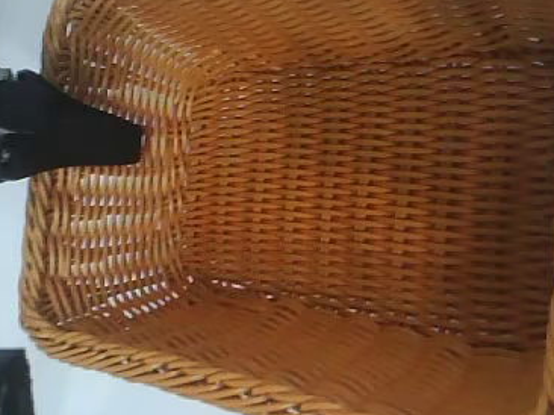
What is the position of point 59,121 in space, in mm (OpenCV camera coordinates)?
(-99, -39, 361)

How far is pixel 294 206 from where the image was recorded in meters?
0.40

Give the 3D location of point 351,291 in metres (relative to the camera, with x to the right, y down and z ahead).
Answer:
(0.036, 0.040, 0.371)

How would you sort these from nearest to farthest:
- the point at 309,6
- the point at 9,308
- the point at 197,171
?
the point at 309,6
the point at 197,171
the point at 9,308

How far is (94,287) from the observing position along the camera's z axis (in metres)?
0.40

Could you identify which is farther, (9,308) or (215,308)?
(9,308)

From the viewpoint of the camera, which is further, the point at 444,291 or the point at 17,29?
the point at 17,29

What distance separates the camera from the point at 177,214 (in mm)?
441

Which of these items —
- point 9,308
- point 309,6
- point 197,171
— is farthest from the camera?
point 9,308

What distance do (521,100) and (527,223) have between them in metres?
0.05

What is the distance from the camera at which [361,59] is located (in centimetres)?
37.5

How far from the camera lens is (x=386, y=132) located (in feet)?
1.20

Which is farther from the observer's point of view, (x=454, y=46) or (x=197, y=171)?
(x=197, y=171)

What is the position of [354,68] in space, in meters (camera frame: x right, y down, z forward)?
(0.038, -0.068, 0.381)

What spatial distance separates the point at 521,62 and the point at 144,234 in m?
0.22

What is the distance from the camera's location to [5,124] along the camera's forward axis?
336 millimetres

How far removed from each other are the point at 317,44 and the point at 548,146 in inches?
4.77

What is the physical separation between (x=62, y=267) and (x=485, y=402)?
0.22 metres

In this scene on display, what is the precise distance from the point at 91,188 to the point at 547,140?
0.22 metres

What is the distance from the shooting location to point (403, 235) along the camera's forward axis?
35.5 cm

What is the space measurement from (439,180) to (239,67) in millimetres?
139

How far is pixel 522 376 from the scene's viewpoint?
0.29m

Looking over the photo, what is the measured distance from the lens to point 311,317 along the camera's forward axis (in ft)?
1.22
